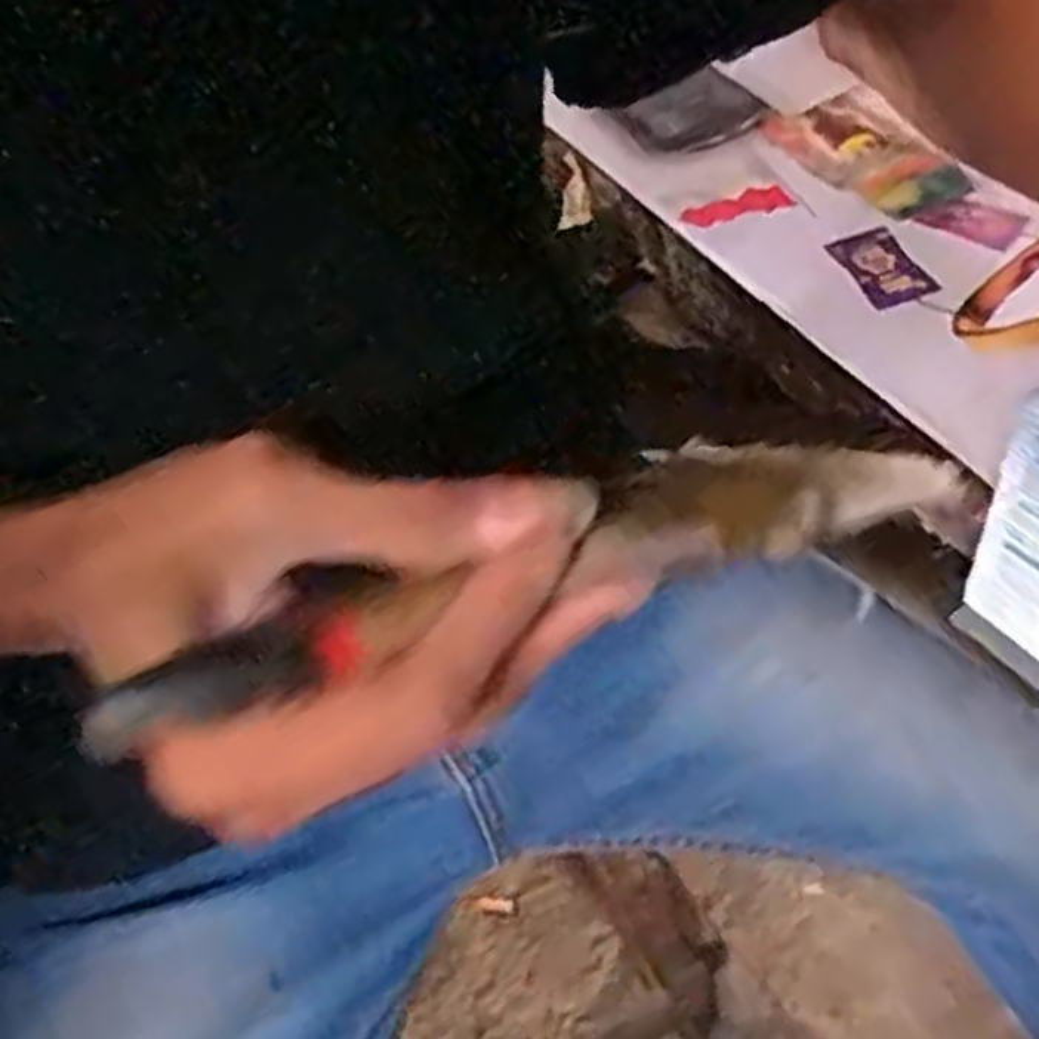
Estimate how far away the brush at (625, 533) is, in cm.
23.5
